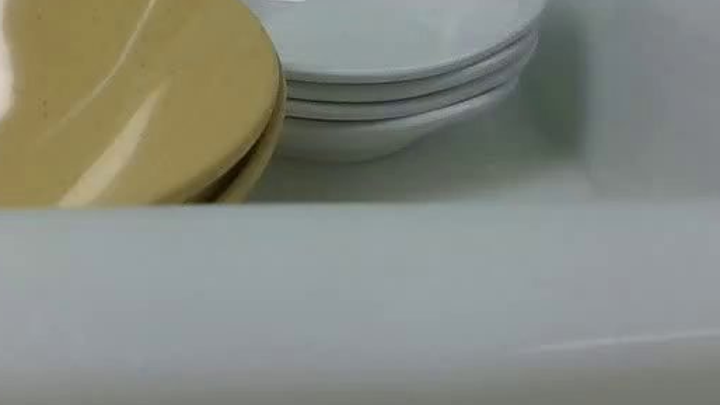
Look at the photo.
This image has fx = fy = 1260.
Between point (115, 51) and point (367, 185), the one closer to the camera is point (115, 51).
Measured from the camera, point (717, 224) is 15 cm away.
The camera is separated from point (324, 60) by 39 cm.
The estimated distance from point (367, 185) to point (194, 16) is 11 cm.
